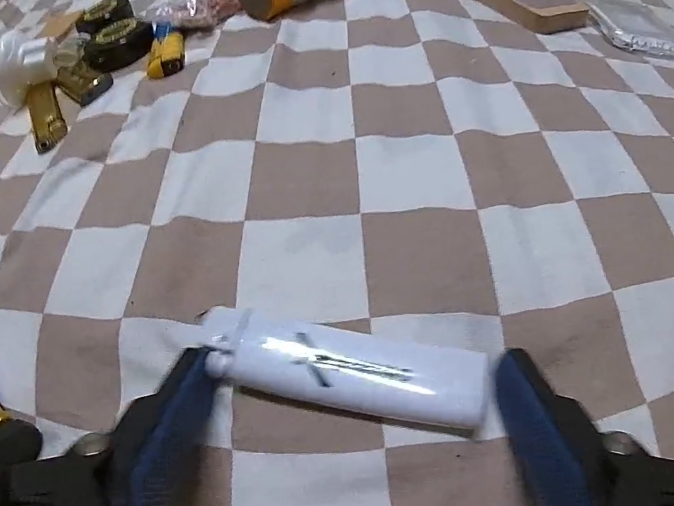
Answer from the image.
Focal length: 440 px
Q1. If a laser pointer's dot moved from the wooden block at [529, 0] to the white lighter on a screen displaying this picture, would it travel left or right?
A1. Left

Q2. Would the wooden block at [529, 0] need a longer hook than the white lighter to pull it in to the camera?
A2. Yes

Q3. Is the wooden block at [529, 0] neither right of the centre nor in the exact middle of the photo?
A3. No

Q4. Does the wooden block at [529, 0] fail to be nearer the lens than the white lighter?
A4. Yes

